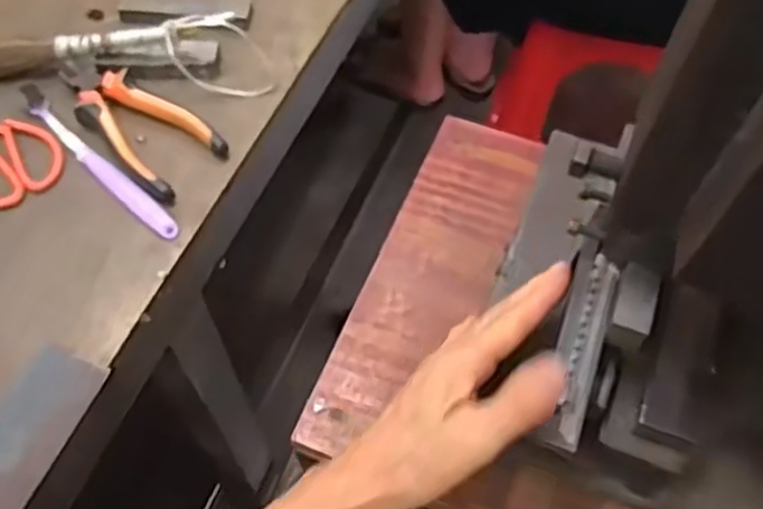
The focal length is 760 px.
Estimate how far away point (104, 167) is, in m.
0.552
